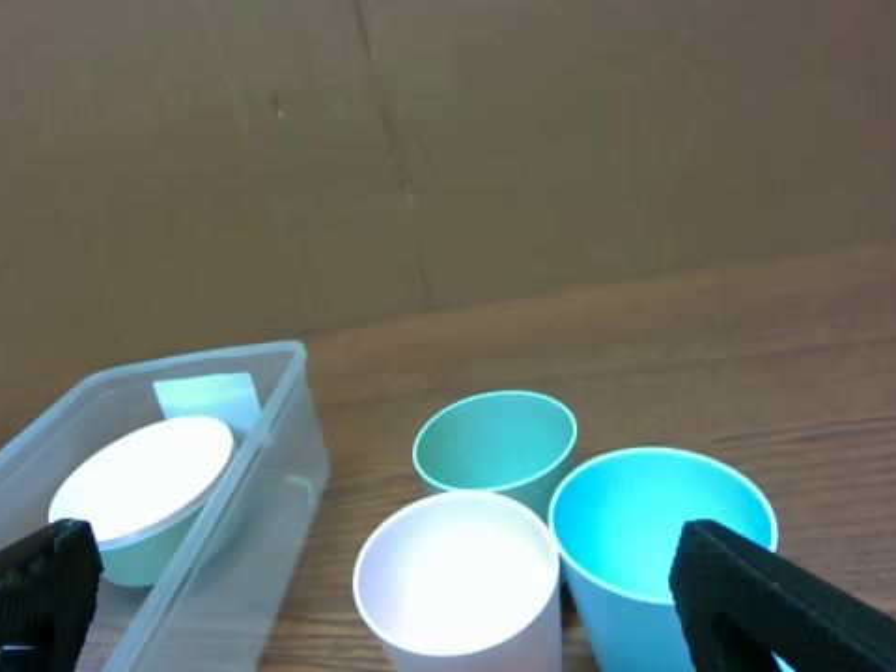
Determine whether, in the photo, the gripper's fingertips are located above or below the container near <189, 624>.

Above

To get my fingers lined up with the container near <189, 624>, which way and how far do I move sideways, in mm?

78 left

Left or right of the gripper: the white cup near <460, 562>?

right

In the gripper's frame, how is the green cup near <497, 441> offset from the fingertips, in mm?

63 right, then 117 down, then 201 forward

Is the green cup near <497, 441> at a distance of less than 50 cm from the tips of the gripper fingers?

Yes

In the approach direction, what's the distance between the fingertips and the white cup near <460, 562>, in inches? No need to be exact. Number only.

4

